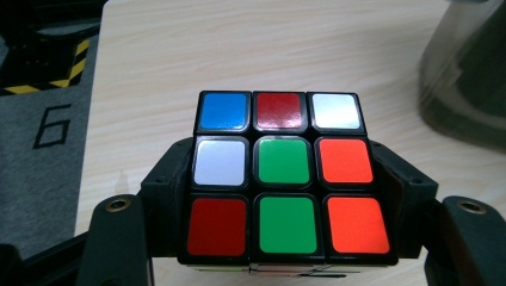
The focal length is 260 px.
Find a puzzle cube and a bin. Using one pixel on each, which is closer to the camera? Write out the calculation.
Puzzle cube: at (287, 179), depth ≈ 8.2 cm
Bin: at (466, 72), depth ≈ 18.3 cm
Depths: 8.2 < 18.3
Closer: puzzle cube
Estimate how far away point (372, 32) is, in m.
0.312
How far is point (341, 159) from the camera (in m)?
0.085
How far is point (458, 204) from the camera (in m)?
0.064
